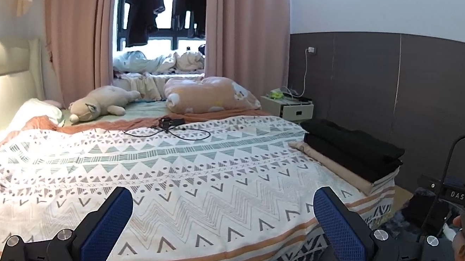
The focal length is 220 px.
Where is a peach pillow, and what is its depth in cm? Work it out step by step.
Pixel: (211, 93)
Edge pixels: (165, 96), (252, 94)
Size in the image = √((252 - 165)² + (96 - 94)²) = 87 px
True size ≈ 62.1 cm
Depth = focal length · true size / size in the image = 220 · 62.1 / 87 = 157.0 cm
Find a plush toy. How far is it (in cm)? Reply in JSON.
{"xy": [111, 100], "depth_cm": 142.0}
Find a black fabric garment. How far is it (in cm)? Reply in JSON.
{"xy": [146, 3], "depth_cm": 185.1}
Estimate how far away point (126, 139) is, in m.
0.98
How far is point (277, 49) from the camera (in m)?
2.12
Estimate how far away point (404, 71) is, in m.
1.07
